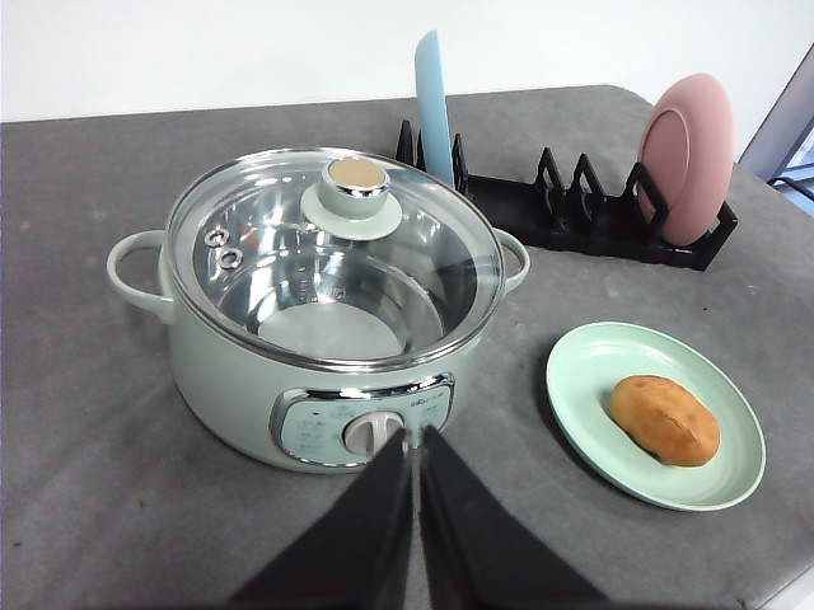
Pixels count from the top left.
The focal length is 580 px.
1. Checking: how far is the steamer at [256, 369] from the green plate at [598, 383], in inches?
roughly 13.9 in
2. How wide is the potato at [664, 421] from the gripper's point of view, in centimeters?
roughly 6.4 cm
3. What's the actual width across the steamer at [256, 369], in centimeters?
roughly 27.2 cm
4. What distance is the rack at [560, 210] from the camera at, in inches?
roughly 27.1 in
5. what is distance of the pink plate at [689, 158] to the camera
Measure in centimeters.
roughly 64.2 cm
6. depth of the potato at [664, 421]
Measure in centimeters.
roughly 48.6 cm
